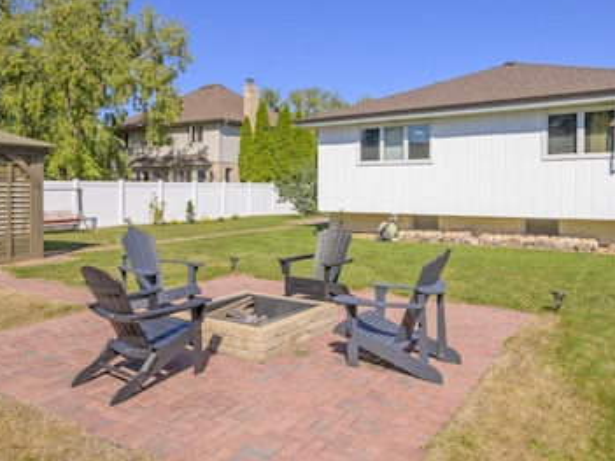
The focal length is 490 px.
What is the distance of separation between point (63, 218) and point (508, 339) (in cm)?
1797

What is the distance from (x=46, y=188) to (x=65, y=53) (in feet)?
31.8

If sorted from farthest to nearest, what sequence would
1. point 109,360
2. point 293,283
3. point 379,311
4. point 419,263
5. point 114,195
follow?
point 114,195
point 419,263
point 293,283
point 379,311
point 109,360

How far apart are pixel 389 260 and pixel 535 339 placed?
5808 millimetres

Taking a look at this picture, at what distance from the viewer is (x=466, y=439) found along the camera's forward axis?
3690 millimetres

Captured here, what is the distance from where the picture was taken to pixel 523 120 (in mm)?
13922

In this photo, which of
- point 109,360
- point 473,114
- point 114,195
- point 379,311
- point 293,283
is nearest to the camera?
point 109,360

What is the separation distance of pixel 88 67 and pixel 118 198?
834 centimetres

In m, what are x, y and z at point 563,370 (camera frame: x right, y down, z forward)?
(2.57, 1.40, 5.07)

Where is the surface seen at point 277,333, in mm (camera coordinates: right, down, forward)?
(-332, 1114, 5391)

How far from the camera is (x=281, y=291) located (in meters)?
8.50

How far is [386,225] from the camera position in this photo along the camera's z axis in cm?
1588

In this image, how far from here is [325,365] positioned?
5132mm

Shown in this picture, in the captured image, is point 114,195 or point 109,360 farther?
point 114,195

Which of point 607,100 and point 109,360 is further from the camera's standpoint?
point 607,100

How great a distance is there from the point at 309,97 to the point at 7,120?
42765 mm

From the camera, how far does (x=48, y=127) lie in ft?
86.4

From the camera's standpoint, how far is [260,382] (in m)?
4.64

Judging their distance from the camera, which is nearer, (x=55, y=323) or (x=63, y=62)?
(x=55, y=323)

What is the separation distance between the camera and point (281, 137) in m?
33.5

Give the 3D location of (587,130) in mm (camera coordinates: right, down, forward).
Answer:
(7508, -2710, 13198)

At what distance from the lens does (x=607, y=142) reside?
42.5 ft

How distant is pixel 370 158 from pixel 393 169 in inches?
36.3
